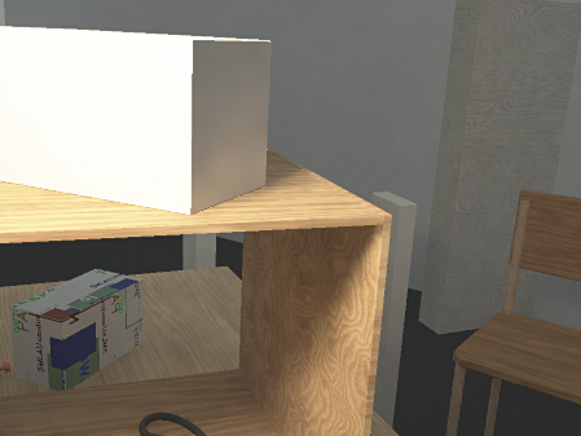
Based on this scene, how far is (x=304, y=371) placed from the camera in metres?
0.533

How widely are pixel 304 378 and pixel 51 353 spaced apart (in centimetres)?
28.0

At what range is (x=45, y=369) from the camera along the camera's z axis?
67.2 centimetres

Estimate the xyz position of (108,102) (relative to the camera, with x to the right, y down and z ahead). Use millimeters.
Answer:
(-103, -65, 383)

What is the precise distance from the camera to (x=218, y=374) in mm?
708

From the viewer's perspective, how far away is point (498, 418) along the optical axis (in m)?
2.377

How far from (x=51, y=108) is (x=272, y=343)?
0.300 metres

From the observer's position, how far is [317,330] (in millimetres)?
504

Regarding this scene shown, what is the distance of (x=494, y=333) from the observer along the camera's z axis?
1.962 meters

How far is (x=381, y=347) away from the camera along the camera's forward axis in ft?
6.234

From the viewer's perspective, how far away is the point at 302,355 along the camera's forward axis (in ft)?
1.763

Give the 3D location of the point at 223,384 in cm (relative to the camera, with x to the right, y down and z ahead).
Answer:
(-6.9, 17.1, 68.7)

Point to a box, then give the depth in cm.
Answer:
[122,114], 38.1 cm

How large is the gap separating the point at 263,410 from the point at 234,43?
380 millimetres
